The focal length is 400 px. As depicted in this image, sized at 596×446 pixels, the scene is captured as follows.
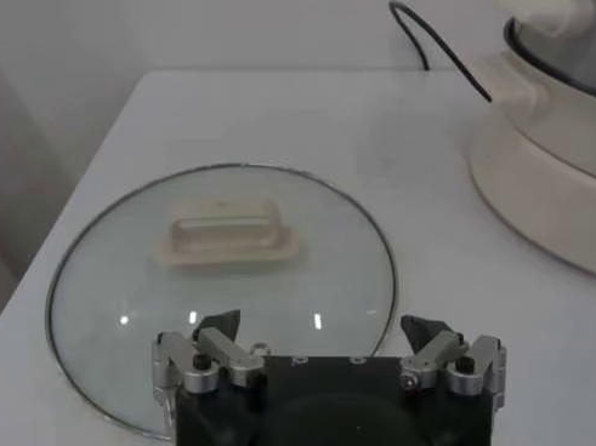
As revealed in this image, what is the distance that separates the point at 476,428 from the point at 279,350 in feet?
0.592

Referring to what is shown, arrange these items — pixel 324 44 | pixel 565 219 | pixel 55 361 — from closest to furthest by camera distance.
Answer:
1. pixel 55 361
2. pixel 565 219
3. pixel 324 44

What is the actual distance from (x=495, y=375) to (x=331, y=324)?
0.533 ft

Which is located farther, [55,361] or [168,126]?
[168,126]

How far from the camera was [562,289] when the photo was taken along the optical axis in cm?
34.6

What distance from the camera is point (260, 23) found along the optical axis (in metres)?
0.603

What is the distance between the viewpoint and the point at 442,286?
0.346 meters

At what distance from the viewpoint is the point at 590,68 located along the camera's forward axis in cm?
29.1

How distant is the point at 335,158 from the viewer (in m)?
0.481

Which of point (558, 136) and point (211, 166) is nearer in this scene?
point (558, 136)

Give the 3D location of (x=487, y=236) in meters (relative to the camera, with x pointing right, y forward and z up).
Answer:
(0.187, 0.391, -0.014)

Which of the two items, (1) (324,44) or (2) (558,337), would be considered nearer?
(2) (558,337)

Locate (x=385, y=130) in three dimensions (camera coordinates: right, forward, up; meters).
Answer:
(0.116, 0.530, 0.123)

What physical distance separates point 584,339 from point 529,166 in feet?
0.493

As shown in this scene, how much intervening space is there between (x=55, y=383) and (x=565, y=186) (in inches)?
16.57

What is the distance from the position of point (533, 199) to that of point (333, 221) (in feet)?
0.604

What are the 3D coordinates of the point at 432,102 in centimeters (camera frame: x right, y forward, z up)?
(20.0, 59.1, 17.9)

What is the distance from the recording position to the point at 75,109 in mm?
671

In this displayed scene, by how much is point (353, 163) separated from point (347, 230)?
121mm

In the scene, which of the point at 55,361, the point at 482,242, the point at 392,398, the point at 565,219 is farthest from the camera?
the point at 482,242

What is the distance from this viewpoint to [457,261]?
1.208 ft

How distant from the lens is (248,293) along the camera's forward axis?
1.068ft

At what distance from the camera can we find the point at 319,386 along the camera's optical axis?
0.148m
